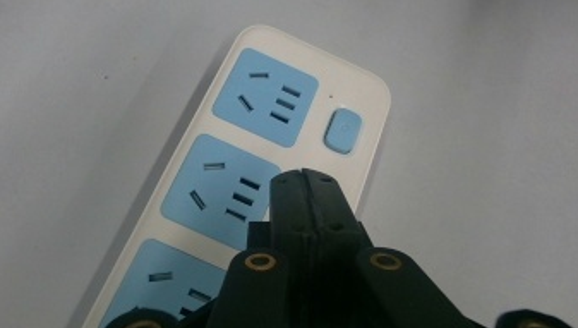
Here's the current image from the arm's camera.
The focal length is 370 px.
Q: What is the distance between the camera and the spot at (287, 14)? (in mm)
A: It's 199 millimeters away.
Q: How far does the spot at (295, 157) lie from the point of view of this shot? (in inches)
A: 5.6 inches, roughly.
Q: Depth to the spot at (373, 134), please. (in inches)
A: It's 6.0 inches away.
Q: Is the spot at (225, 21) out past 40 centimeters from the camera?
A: No.
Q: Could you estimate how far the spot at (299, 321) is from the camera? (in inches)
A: Somewhere near 3.0 inches.
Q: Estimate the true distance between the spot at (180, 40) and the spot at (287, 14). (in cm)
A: Around 5.8 centimeters, point to point.
